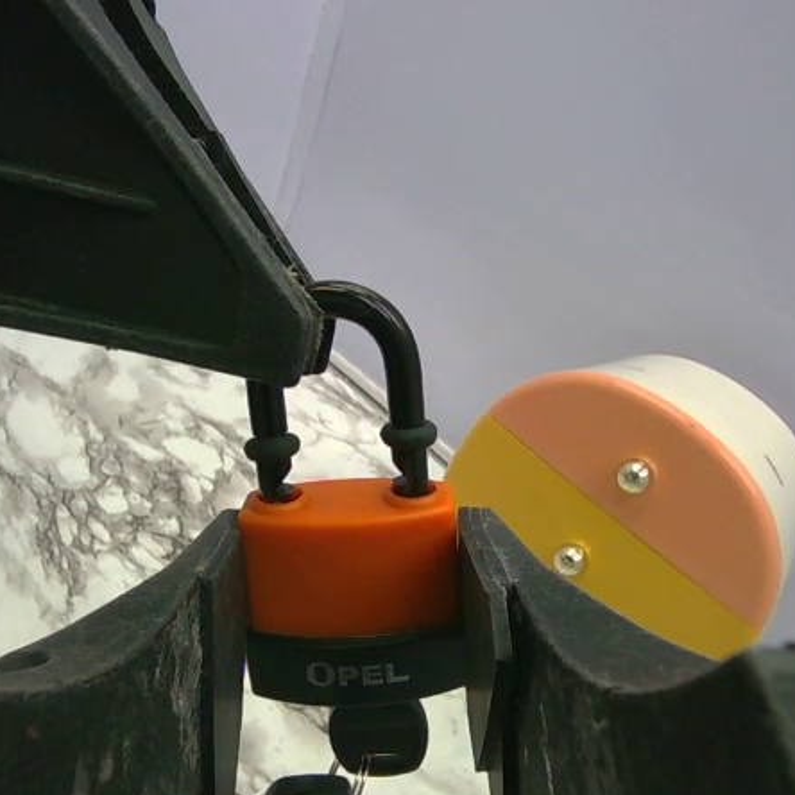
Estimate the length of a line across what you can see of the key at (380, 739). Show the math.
True span: about 2.0 cm
Opposite edges: (332, 744), (426, 736)
Apparent span = sqrt((426 - 332)^2 + (744 - 736)^2) = 94 px
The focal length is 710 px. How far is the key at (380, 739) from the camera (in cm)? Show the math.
Distance = focal length * true span / apparent span = 710 * 2.0 / 94 = 15.1 cm
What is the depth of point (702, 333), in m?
0.62
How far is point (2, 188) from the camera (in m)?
0.11
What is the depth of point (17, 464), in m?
0.52
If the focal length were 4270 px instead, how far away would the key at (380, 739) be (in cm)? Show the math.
Distance = focal length * true span / apparent span = 4270 * 2.0 / 94 = 90.9 cm
